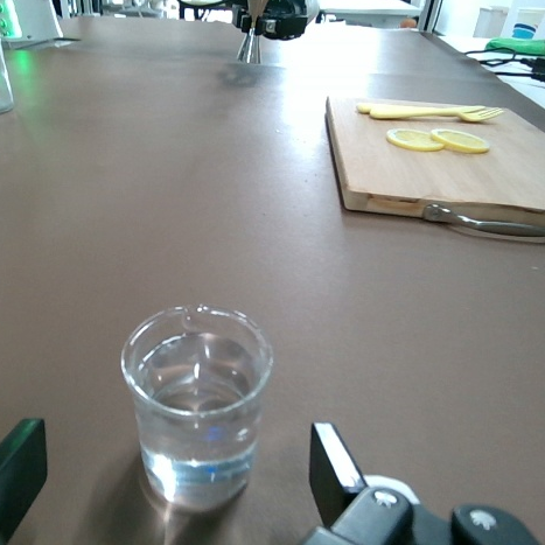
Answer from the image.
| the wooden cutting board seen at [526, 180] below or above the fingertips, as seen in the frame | above |
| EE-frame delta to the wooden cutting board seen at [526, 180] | 28.5cm right; 10.8cm up; 23.4cm forward |
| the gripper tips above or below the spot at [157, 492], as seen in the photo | above |
